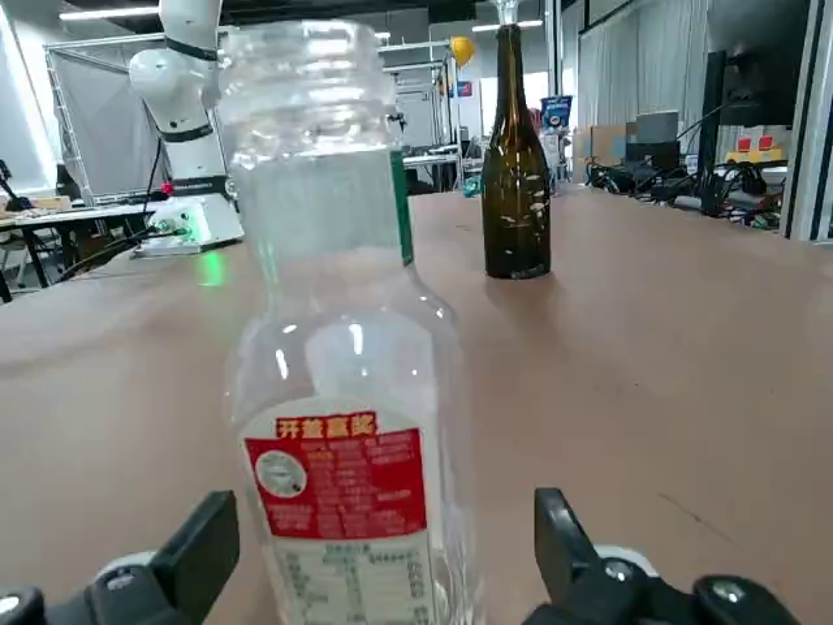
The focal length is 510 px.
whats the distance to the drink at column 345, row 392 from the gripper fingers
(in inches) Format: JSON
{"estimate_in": 2.3}

